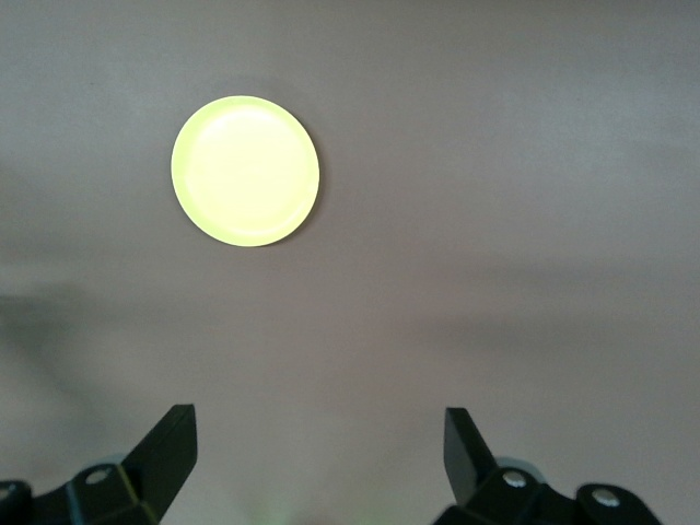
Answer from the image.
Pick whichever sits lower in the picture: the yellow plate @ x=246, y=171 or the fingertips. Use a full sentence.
In the picture, the fingertips appear lower than the yellow plate @ x=246, y=171.
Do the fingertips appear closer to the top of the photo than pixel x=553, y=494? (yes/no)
Yes.
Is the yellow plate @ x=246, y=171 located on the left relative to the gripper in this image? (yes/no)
yes
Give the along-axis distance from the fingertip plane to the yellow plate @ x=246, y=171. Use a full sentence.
Counting only the direction the gripper points, the yellow plate @ x=246, y=171 is ahead of the jaw tips by 0.396 m.
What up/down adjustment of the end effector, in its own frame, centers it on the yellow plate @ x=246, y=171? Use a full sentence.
In the gripper's frame, the yellow plate @ x=246, y=171 sits relative to its pointing line, up or down, at 0.134 m up.
